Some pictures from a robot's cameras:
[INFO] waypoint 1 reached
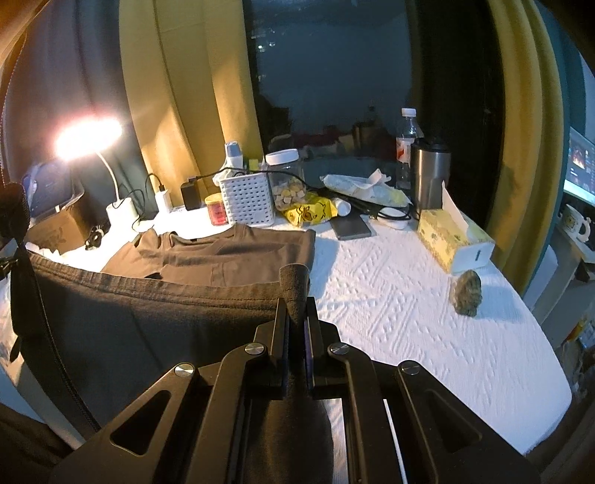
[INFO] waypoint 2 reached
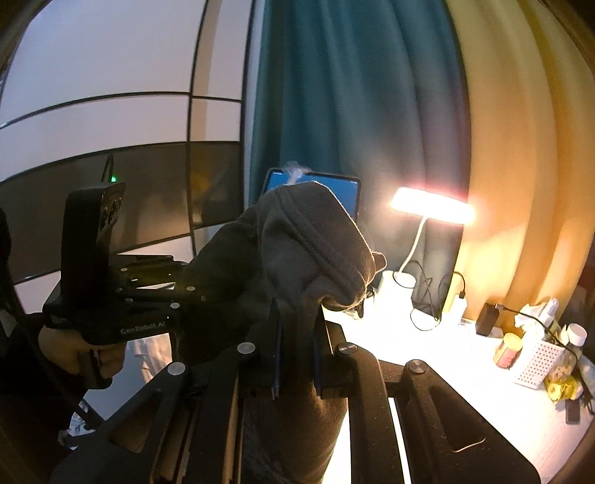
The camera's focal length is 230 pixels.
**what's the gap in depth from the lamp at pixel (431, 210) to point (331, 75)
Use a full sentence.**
The extra depth of point (331, 75) over the lamp at pixel (431, 210) is 139 mm.

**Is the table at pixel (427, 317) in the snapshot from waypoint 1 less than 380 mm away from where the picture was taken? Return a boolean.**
true

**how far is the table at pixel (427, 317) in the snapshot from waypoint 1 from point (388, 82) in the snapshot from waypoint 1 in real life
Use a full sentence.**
The distance from point (388, 82) in the snapshot from waypoint 1 to the table at pixel (427, 317) in the snapshot from waypoint 1 is 744 mm.

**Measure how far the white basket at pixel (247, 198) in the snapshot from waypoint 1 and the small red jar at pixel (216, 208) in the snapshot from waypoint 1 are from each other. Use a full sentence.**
The segment joining the white basket at pixel (247, 198) in the snapshot from waypoint 1 and the small red jar at pixel (216, 208) in the snapshot from waypoint 1 has a length of 87 mm.

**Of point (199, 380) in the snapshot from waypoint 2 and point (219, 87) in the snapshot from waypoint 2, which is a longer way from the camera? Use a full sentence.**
Seen from the camera, of point (199, 380) in the snapshot from waypoint 2 and point (219, 87) in the snapshot from waypoint 2 the further one is point (219, 87) in the snapshot from waypoint 2.

